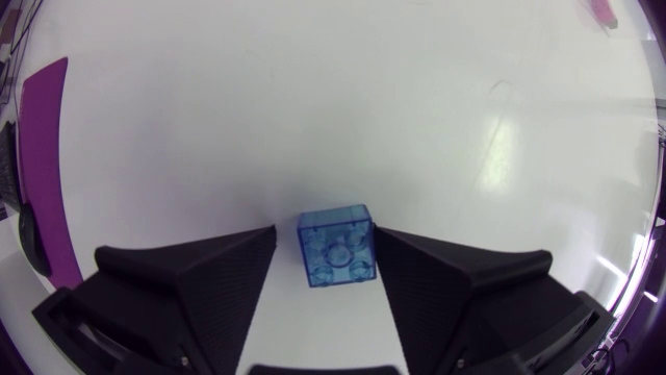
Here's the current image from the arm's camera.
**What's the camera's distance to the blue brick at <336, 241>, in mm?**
98 millimeters

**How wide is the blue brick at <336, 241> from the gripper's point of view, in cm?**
3.1 centimeters

